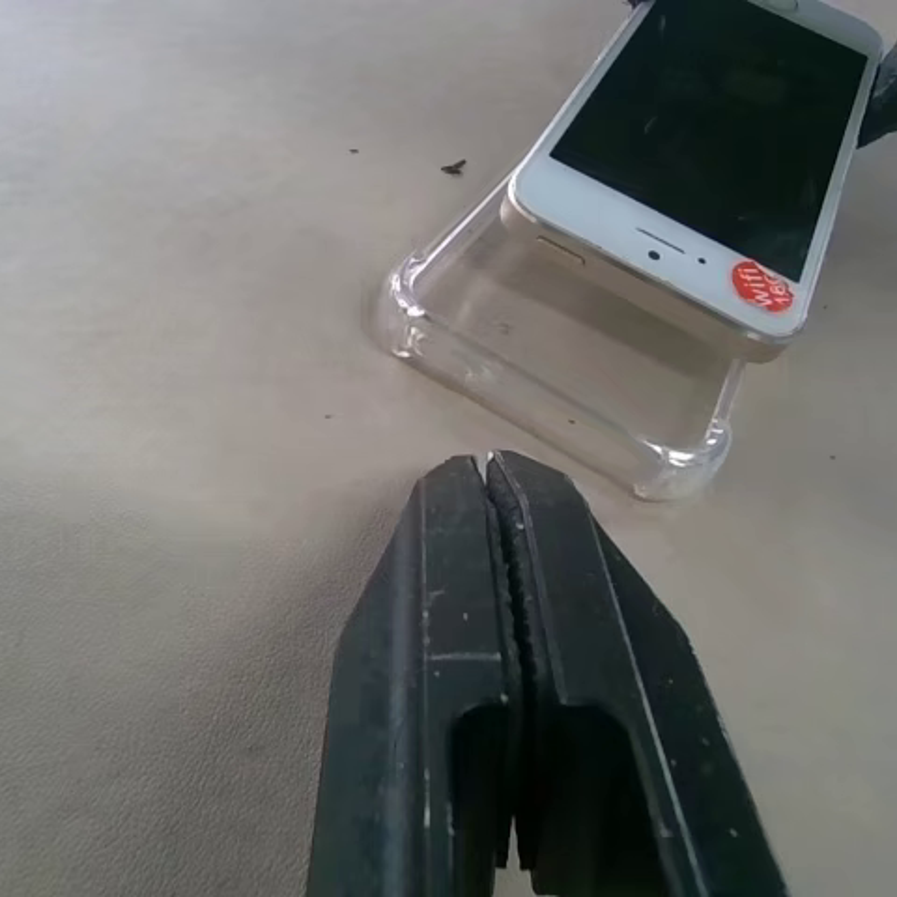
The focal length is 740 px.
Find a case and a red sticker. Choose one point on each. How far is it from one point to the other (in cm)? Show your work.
Case: pixel (625, 391), depth ≈ 12.7 cm
Red sticker: pixel (761, 288), depth ≈ 12.5 cm
Offset in the image plane ≈ 2.9 cm
Depth offset = 12.7 - 12.5 = 0.2 cm
Straight-line distance = sqrt(offset in the image plane^2 + depth offset^2) = sqrt(2.9^2 + 0.2^2) = 2.9 cm
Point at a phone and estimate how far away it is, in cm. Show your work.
Location: (683, 182)
Edge pixels: (585, 77), (833, 207)
Span in the image = sqrt((833 - 585)^2 + (207 - 77)^2) = 280 px
Physical span ≈ 5.4 cm
Distance = focal length * physical span / span in the image = 740 * 5.4 / 280 = 14.3 cm
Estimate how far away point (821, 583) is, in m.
0.12
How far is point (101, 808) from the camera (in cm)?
7.8
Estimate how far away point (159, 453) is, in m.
0.10
